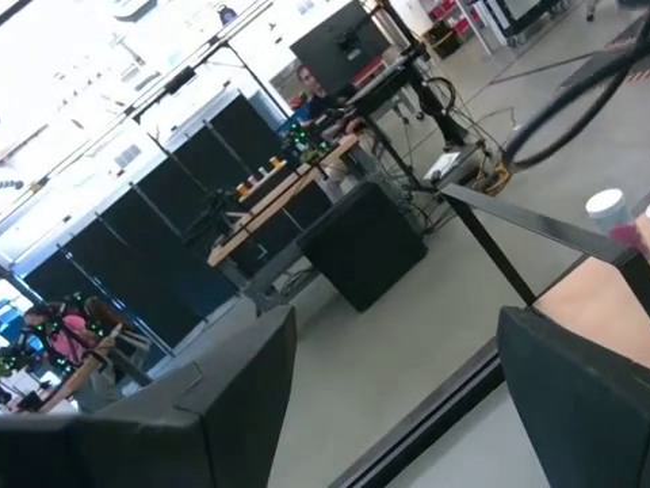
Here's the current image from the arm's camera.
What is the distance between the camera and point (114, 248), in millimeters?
It's about 3386 millimeters away.
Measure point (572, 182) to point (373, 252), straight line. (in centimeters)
It comes to 108.4 centimeters.
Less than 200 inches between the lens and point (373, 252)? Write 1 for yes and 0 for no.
1
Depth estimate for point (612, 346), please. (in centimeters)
Point (612, 346) sits about 28.5 centimeters away.
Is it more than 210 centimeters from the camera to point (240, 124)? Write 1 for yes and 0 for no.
1
